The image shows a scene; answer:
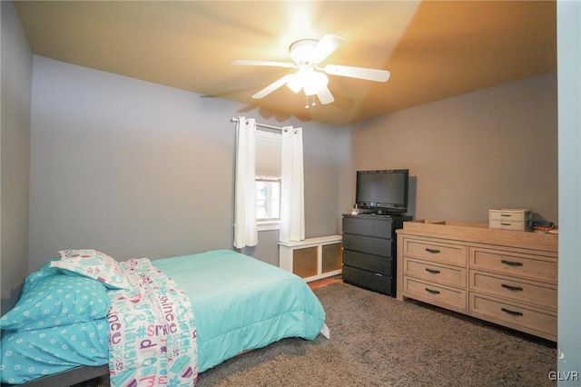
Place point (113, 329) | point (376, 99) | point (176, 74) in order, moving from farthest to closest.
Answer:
point (376, 99)
point (176, 74)
point (113, 329)

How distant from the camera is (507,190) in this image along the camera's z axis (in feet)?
9.52

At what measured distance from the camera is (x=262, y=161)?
151 inches

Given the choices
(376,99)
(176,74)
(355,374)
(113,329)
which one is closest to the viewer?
(113,329)

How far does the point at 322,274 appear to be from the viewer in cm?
410

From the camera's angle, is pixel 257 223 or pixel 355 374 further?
pixel 257 223

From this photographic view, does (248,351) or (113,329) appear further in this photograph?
(248,351)

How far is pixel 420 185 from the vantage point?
3664mm

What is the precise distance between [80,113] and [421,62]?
3.24m

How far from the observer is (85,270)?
70.2 inches

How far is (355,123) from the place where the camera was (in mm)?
4496

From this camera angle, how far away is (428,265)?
120 inches

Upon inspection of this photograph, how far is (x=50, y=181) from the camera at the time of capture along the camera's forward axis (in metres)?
2.45

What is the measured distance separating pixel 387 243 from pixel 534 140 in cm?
185

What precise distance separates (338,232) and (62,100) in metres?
4.05

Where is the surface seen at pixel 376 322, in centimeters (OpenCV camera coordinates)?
(85, 129, 266)

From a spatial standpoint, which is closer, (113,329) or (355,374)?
(113,329)

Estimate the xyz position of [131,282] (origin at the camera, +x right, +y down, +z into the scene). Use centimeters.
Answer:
(-123, 68, 206)

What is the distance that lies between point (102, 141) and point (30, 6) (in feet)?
3.87

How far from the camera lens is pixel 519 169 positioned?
282cm

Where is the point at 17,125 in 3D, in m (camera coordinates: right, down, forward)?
(-1.96, -0.49, 1.92)

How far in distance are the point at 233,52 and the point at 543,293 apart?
3345 millimetres

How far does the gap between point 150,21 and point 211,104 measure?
148 centimetres
